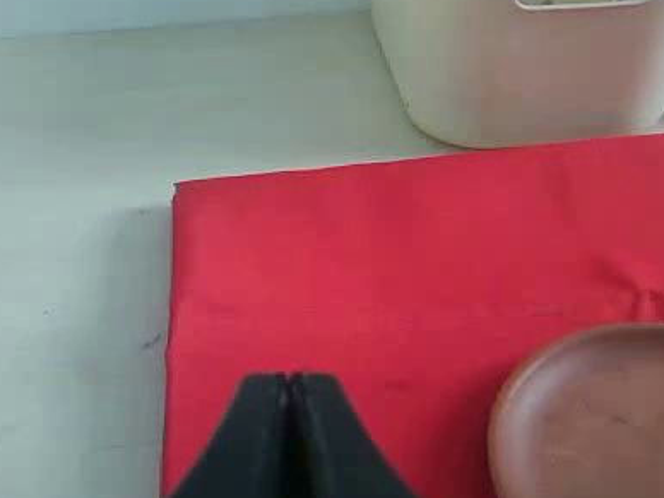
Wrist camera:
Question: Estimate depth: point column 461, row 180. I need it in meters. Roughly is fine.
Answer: Approximately 0.44 m.

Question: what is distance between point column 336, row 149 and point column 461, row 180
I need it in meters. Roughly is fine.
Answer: Approximately 0.09 m.

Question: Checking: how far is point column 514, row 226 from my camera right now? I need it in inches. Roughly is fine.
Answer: Approximately 16 in.

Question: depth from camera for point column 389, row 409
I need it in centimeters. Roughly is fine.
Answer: Approximately 32 cm.

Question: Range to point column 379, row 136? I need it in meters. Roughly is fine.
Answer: Approximately 0.50 m.

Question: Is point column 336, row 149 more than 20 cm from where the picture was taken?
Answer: Yes.

